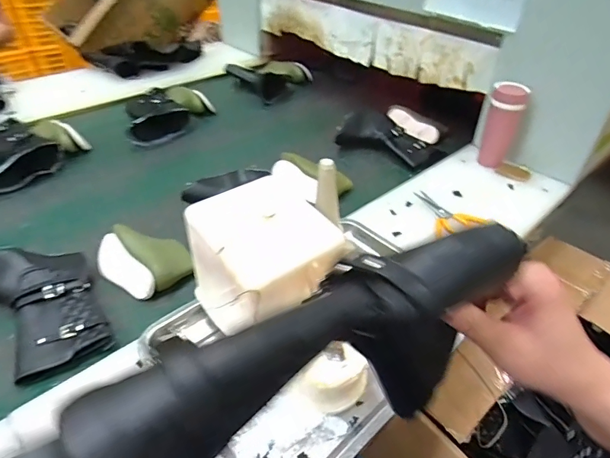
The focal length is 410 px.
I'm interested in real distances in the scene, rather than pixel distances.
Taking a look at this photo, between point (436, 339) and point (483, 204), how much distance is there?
1.863 ft

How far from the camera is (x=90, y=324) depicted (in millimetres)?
597

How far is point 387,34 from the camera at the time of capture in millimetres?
1039

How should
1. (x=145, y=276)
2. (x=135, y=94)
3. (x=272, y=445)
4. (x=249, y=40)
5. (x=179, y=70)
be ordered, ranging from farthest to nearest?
1. (x=249, y=40)
2. (x=179, y=70)
3. (x=135, y=94)
4. (x=145, y=276)
5. (x=272, y=445)

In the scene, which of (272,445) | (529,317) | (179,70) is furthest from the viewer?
(179,70)

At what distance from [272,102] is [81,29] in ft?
2.486

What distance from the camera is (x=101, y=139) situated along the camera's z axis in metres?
1.075

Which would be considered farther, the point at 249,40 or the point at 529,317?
the point at 249,40

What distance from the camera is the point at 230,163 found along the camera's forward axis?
1.043m

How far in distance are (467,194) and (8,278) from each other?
0.790 metres

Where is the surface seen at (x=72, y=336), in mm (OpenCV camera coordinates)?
(-316, 147, 580)

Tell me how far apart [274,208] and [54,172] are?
2.364ft

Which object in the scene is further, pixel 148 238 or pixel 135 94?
pixel 135 94

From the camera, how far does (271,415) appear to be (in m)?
0.459

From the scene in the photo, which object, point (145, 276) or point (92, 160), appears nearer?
point (145, 276)

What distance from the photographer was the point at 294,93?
1.289 m

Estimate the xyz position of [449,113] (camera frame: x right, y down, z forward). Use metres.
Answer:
(0.412, -0.328, 1.134)

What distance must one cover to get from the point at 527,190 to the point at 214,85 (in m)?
0.972

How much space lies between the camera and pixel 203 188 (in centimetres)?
80.8

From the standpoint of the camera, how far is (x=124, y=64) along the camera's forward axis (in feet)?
4.123

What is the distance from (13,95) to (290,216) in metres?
1.074

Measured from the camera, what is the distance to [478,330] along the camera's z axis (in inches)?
9.31

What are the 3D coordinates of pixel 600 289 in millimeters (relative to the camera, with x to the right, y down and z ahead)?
(643, 131, 845)
